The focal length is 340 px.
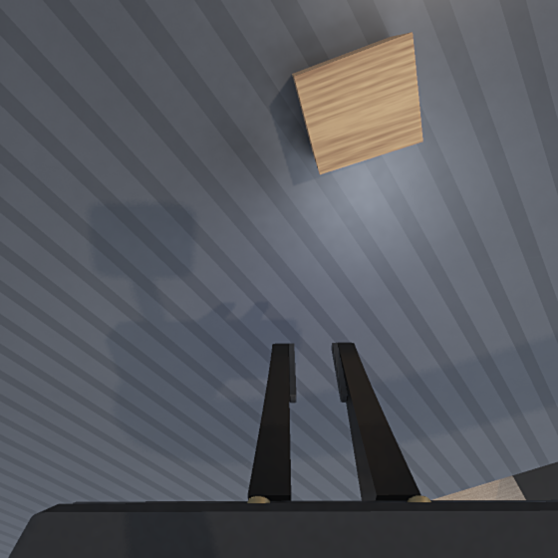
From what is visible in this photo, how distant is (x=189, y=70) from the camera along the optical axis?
0.581 feet

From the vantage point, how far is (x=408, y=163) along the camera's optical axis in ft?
0.66

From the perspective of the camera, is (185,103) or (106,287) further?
(106,287)

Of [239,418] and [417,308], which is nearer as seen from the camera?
[417,308]

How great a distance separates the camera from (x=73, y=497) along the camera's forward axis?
415 mm

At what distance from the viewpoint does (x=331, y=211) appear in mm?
218

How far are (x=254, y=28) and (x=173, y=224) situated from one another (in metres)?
0.12

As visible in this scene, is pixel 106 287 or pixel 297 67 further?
pixel 106 287

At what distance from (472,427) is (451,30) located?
334mm

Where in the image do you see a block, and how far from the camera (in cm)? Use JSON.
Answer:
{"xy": [361, 103], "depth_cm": 15.5}

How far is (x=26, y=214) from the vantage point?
22.0 centimetres

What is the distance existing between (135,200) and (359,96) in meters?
0.14

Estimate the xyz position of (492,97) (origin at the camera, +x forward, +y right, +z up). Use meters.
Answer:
(0.183, 0.114, 0.097)

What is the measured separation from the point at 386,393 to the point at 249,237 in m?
0.19

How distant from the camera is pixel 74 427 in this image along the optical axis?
0.34 meters

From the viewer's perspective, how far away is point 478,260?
0.24 m

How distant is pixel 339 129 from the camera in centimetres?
16.1

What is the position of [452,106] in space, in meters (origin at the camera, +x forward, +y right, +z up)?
(0.186, 0.094, 0.093)
